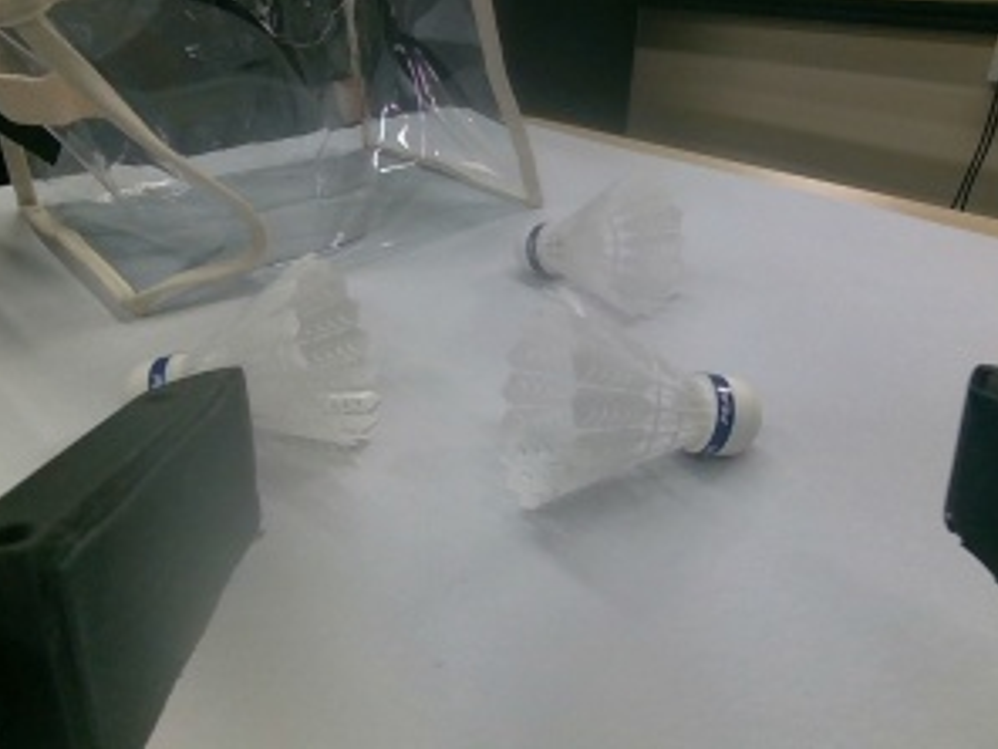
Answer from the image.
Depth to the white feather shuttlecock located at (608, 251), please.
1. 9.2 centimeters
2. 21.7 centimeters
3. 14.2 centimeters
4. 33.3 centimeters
4
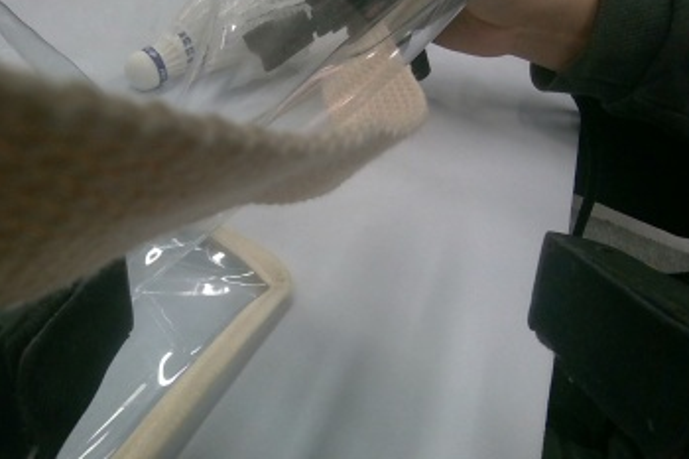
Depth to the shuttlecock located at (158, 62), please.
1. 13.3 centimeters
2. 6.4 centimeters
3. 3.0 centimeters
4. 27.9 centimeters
4
